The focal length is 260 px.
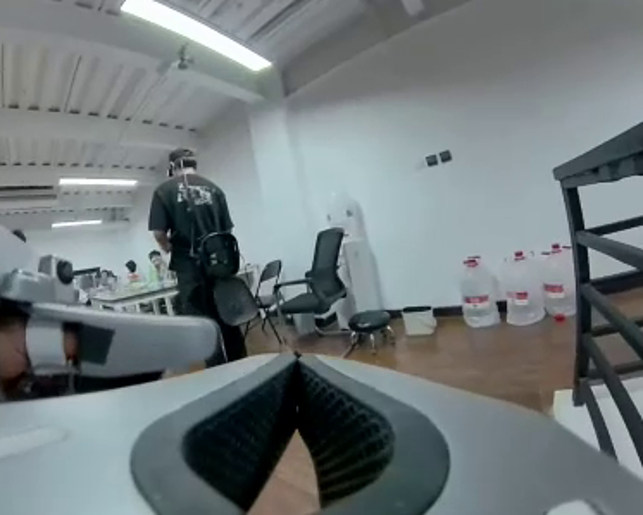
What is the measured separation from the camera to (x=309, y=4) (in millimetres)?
1501

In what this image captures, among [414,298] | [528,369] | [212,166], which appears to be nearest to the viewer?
[528,369]

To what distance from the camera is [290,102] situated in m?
2.363

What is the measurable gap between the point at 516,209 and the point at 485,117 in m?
0.677

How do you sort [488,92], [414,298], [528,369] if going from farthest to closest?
[414,298] > [488,92] > [528,369]

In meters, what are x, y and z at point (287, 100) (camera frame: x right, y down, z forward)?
(-0.334, -1.586, 2.356)

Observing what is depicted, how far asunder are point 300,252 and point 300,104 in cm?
145.5

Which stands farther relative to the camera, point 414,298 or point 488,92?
point 414,298

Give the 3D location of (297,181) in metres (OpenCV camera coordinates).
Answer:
(-0.220, -0.701, 2.339)

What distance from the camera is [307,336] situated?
7.300 feet

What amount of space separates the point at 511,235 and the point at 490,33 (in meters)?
1.488

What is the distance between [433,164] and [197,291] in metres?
1.819

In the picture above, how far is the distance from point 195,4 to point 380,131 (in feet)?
5.713

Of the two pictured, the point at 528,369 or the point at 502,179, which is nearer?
the point at 528,369

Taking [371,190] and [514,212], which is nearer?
[514,212]

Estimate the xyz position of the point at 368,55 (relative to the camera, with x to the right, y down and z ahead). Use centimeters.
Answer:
(42.9, -171.9, 186.9)

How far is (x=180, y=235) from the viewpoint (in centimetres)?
117.7

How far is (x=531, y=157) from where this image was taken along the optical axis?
145.0 cm

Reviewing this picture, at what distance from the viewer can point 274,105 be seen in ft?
7.488

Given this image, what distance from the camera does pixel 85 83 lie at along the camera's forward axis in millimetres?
1566

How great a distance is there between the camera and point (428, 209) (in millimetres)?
1928

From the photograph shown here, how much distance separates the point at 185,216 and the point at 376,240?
1.524 metres

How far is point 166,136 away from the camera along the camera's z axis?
2746mm
